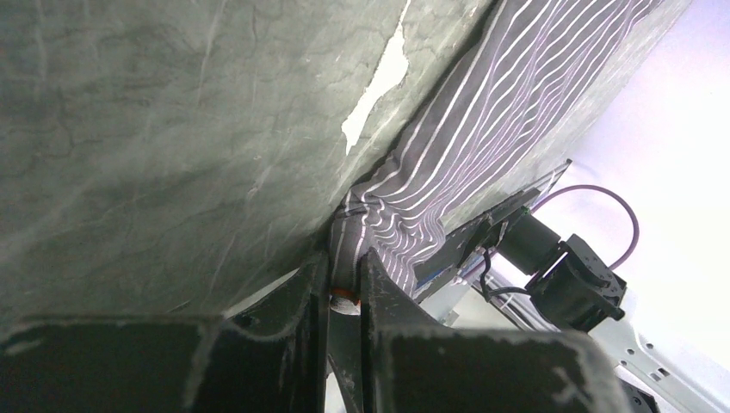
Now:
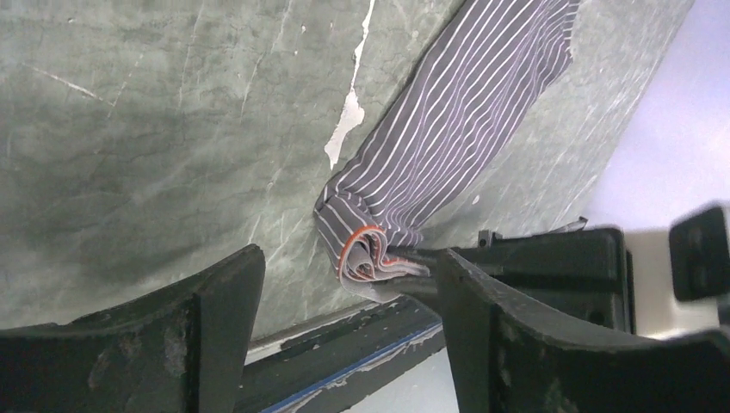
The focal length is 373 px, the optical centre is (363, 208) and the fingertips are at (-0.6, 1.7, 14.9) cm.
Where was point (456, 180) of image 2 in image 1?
[501, 162]
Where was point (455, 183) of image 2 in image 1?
[499, 166]
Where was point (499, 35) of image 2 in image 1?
out of view
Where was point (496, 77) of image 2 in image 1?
[589, 27]
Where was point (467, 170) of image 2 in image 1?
[516, 149]
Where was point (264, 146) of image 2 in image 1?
[245, 136]
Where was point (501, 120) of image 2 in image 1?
[573, 80]
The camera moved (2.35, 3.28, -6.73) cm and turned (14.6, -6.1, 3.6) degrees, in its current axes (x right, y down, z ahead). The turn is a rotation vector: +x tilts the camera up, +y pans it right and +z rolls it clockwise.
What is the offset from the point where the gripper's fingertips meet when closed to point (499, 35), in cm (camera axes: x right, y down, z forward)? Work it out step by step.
In image 1: out of view, so can't triangulate
Depth by eye ≈ 20.8 cm
Right of the camera ≈ 7.7 cm
Down from the camera ≈ -9.8 cm
From the fingertips = (right, down, depth) - fingertips = (7.7, -9.8, 20.8) - (-0.6, 1.7, 14.9) = (8.3, -11.5, 5.9) cm
Is that point where the fingertips would close? no
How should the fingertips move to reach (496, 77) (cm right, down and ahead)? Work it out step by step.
In image 1: (589, 27)
Lens distortion: small
Corrected for the turn = (589, 27) rotated by (-14.6, 6.1, -3.6) degrees = (614, 111)
Disparity in x = 614 - 496 = 118 px
Pixels from centre = 614 - 363 = 251 px
Depth = (focal length · move right - pixels from centre · move ahead) / disparity = (373 · 2.35 - 251 · (-6.73)) / 118 = (876.55 - (-1689.23)) / 118 = 2565.78 / 118 = 21.7 cm
Right of the camera = (x - centre x) · depth / focal length = (496 - 363) · 21.7 / 373 = 7.7 cm
Down from the camera = (y - centre y) · depth / focal length = (77 - 208) · 21.7 / 373 = -7.6 cm
From the fingertips = (right, down, depth) - fingertips = (7.7, -7.6, 21.7) - (-0.6, 1.7, 14.9) = (8.3, -9.3, 6.8) cm
Is that point where the fingertips would close? no
